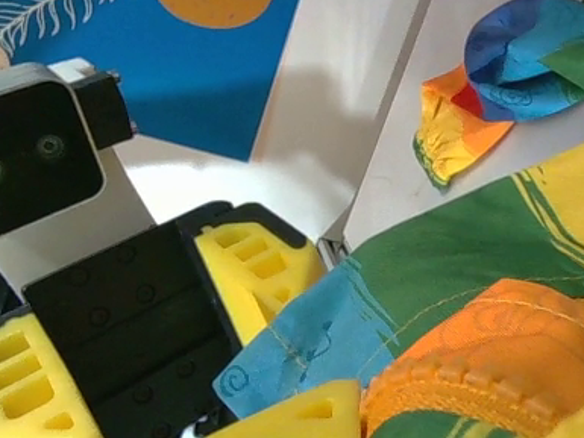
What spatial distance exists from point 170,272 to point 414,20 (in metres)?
0.60

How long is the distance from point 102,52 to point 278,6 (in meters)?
0.21

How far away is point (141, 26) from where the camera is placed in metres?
0.69

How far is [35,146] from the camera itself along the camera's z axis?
18.7 cm

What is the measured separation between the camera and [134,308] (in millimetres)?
205

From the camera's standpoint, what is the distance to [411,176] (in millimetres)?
589

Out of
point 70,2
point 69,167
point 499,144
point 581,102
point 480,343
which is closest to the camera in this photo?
point 480,343

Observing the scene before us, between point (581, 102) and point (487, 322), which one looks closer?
point (487, 322)

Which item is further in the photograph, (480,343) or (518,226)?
(518,226)

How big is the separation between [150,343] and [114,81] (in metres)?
0.09

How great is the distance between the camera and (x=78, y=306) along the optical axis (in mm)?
198

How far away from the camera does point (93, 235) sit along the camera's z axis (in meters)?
0.21

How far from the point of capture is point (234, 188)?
784mm

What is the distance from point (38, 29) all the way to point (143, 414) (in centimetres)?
59.2

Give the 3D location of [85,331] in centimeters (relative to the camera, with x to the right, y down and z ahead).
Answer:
(-6.5, 3.6, 19.9)

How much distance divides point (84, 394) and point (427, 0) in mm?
632

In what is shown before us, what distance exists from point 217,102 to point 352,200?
0.22 metres

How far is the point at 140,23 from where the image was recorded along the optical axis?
2.261 feet

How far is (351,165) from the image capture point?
798 mm

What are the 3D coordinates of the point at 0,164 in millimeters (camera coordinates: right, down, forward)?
(-84, -16, 183)

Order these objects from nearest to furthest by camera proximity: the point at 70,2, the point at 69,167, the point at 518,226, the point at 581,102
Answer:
the point at 518,226 → the point at 69,167 → the point at 581,102 → the point at 70,2

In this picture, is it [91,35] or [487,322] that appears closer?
[487,322]

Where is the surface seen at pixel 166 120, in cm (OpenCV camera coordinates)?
(-15.0, -11.9, 73.7)
